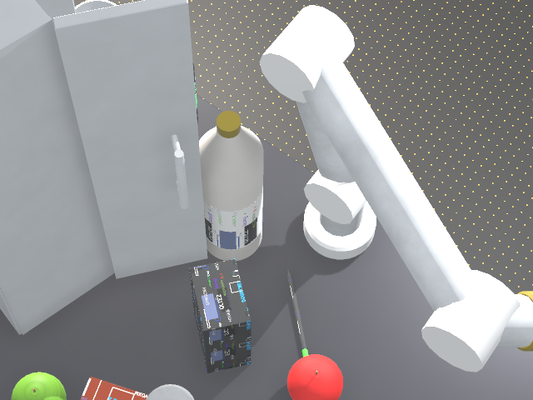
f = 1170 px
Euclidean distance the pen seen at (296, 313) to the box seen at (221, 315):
0.19 metres
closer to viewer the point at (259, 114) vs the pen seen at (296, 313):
The pen seen at (296, 313)
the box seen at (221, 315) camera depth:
1.48 metres
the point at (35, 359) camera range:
1.61 metres
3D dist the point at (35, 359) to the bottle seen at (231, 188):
0.38 metres
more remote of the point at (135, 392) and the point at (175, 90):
The point at (135, 392)
